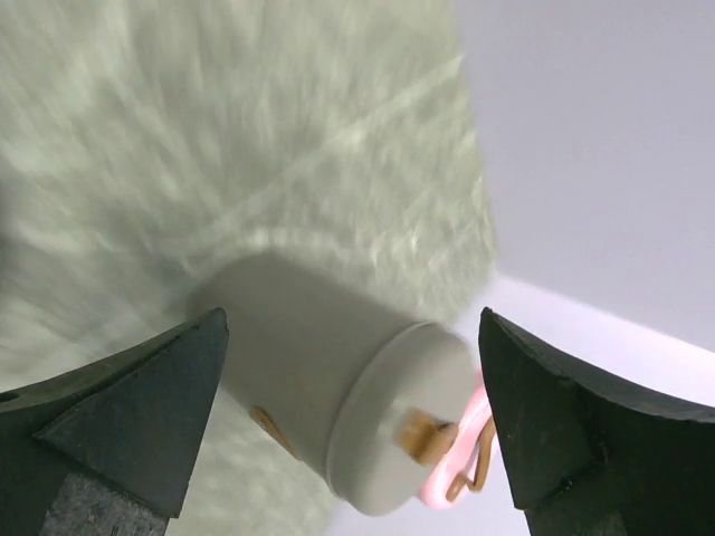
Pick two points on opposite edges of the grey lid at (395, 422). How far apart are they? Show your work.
Actual span: about 9.9 cm
Opposite edges: (351, 503), (446, 331)
Apparent span = sqrt((446 - 351)^2 + (503 - 331)^2) = 196 px
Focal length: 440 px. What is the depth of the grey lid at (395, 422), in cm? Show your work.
Depth = focal length * actual span / apparent span = 440 * 9.9 / 196 = 22.2 cm
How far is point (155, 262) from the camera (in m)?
0.261
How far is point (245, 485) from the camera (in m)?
0.397
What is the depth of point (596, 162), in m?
0.438
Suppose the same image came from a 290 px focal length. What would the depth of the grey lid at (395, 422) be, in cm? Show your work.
Depth = focal length * actual span / apparent span = 290 * 9.9 / 196 = 14.6 cm
